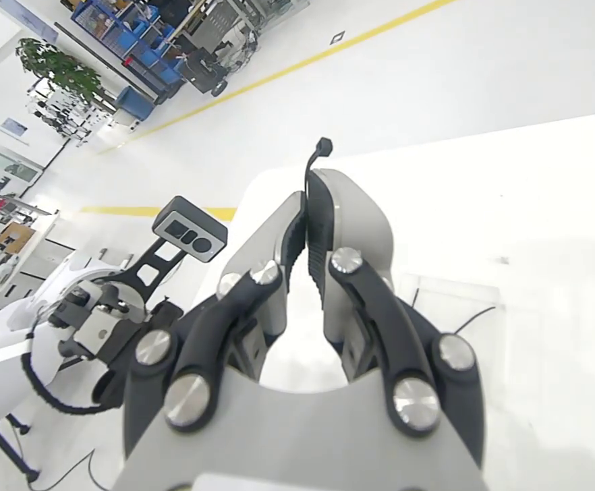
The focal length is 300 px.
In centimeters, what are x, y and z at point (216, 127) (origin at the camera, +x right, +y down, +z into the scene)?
(-83.3, -122.2, 291.8)

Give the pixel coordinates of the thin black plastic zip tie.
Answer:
(325, 146)

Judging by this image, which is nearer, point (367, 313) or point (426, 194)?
point (367, 313)

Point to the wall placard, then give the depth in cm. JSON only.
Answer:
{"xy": [23, 14], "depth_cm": 362.2}

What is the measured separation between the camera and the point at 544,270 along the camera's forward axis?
0.30 m

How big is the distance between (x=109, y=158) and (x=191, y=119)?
2210 millimetres

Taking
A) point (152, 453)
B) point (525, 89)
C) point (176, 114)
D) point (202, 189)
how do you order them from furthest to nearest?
point (176, 114) > point (202, 189) > point (525, 89) > point (152, 453)

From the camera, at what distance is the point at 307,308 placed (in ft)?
1.50

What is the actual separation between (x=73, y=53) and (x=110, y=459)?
5.15 metres

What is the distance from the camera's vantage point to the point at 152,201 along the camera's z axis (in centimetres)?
302.6

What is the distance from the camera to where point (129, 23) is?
378.8 cm

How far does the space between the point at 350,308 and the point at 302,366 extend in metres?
0.36

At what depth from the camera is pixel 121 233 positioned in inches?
123.50

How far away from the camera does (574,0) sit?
44.19 inches

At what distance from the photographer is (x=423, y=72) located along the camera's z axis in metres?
1.49

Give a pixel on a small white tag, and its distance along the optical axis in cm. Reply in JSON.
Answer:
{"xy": [4, 354], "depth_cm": 28.4}

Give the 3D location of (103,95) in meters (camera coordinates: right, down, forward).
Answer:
(-3.146, -2.449, 4.543)

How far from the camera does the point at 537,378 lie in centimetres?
27.8

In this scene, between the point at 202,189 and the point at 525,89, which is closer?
the point at 525,89

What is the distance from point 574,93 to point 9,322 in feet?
5.31
